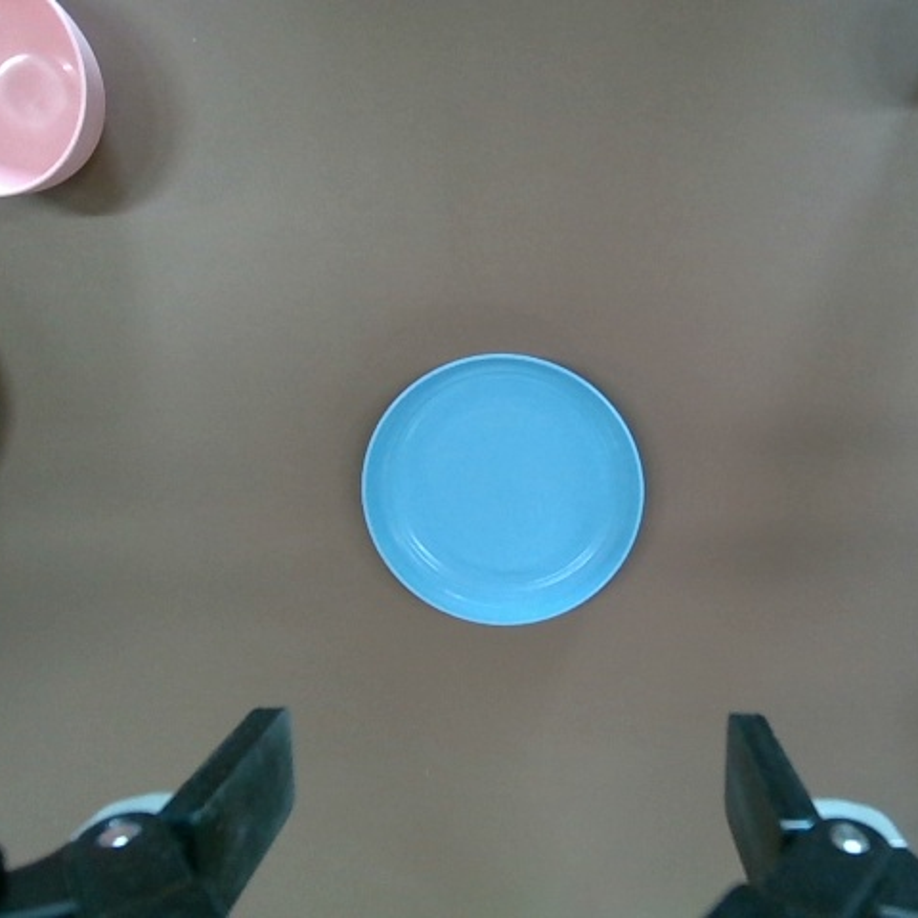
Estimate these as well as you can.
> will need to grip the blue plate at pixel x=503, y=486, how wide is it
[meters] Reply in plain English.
Looks like 0.200 m.
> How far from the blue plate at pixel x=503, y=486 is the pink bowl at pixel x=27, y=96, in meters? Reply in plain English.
About 0.405 m, straight-line.
